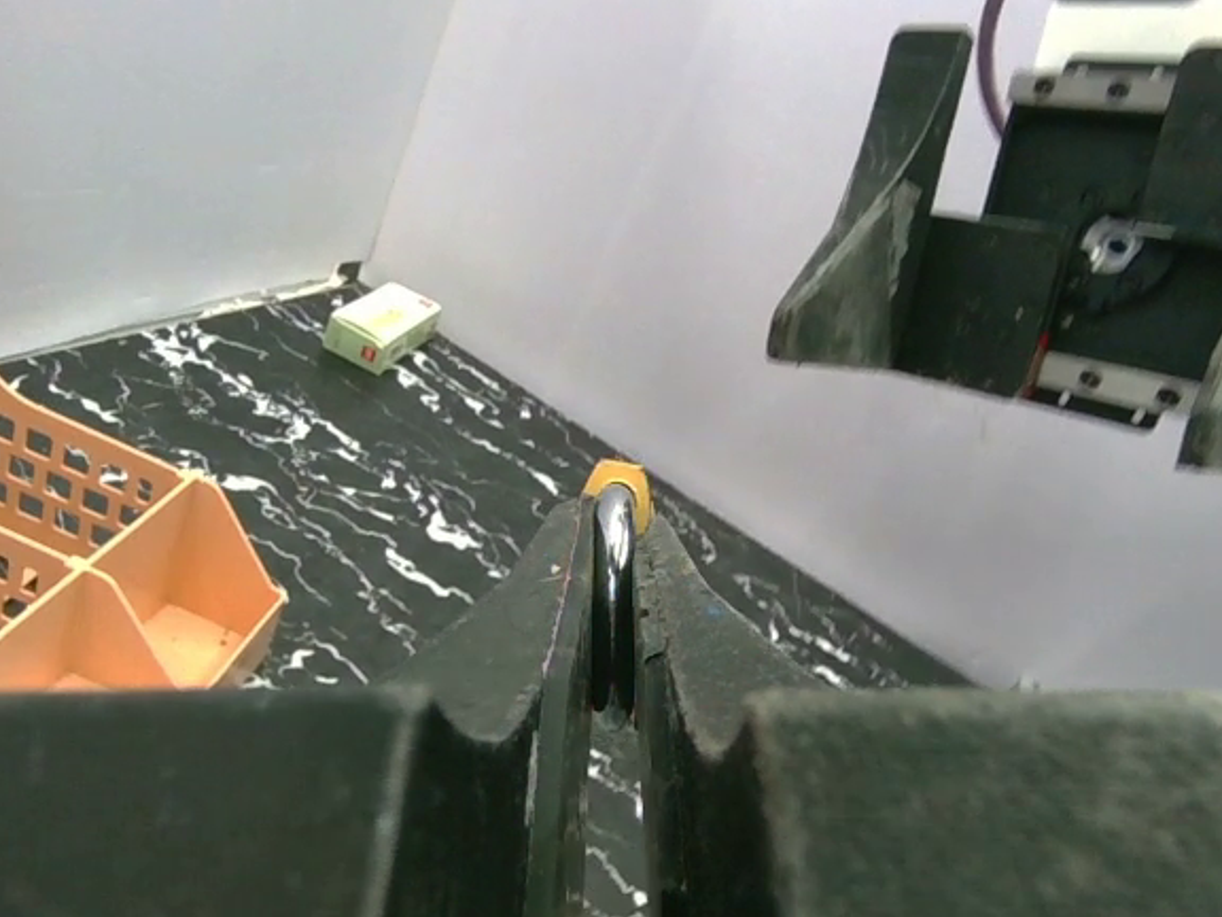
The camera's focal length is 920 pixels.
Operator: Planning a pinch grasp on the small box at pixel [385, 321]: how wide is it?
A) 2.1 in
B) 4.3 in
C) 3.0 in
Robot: C
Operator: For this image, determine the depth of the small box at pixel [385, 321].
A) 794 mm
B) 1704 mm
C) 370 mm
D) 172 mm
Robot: A
